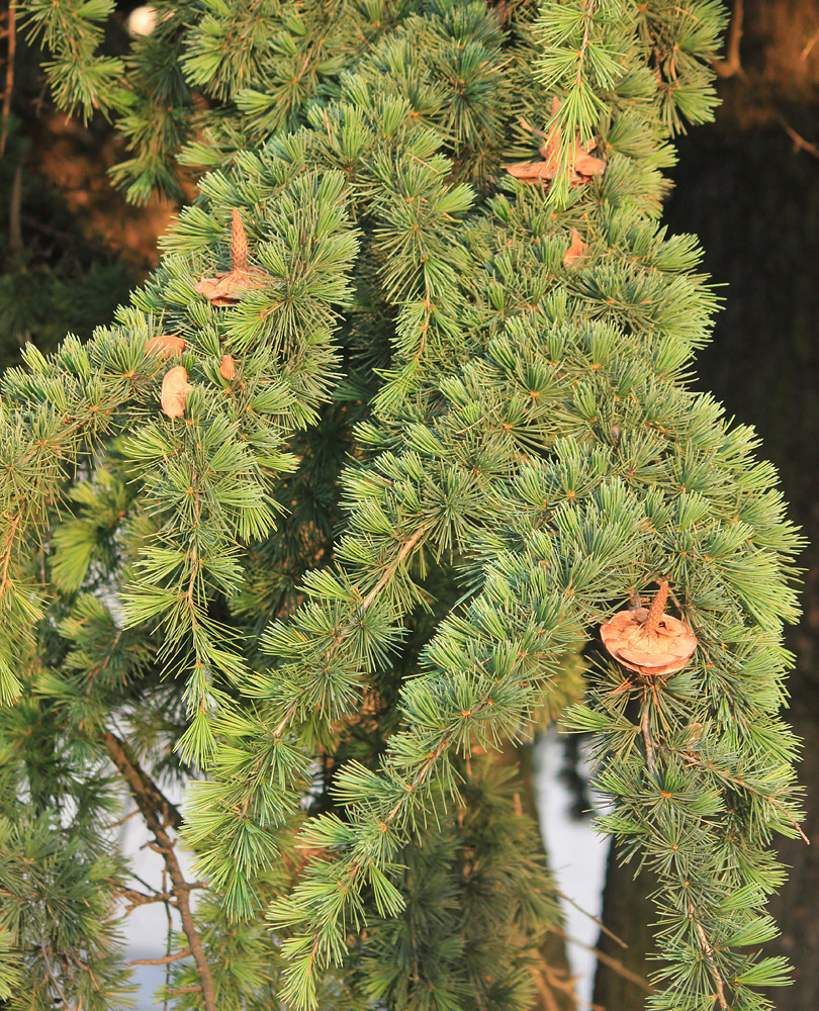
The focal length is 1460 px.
Estimate the actual length of the brown dried cone scale at (235, 276). Report lengths in metres. -> 0.057 m.
Report the depth value at the brown dried cone scale at (235, 276). Report lengths in metres. -> 0.882 m.
